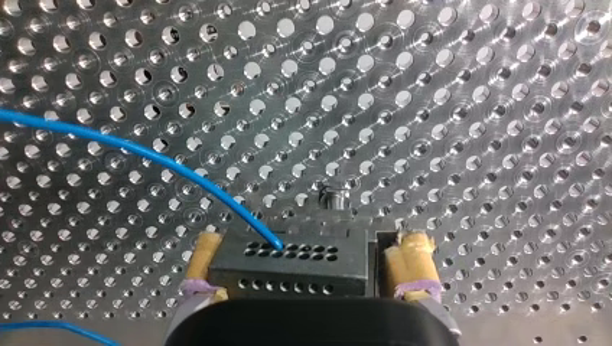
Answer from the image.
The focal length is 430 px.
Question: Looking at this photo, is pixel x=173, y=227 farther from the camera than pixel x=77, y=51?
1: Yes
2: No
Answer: 1

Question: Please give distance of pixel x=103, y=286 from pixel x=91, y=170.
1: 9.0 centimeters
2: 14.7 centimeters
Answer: 1

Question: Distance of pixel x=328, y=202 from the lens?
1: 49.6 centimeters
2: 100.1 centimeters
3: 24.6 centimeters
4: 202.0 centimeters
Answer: 3

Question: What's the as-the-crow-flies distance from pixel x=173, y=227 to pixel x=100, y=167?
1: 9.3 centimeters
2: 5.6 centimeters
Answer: 2

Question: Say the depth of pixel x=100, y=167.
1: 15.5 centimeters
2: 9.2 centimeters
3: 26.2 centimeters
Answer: 3

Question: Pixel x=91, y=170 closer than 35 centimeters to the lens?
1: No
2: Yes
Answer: 2

